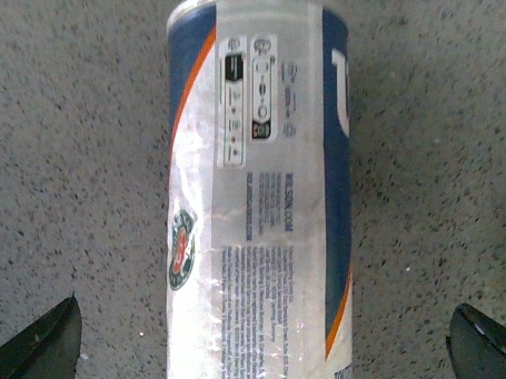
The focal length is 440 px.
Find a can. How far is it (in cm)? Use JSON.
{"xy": [254, 243], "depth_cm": 15.0}
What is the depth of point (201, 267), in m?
0.156
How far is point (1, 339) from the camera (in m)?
0.244
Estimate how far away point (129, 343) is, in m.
0.229
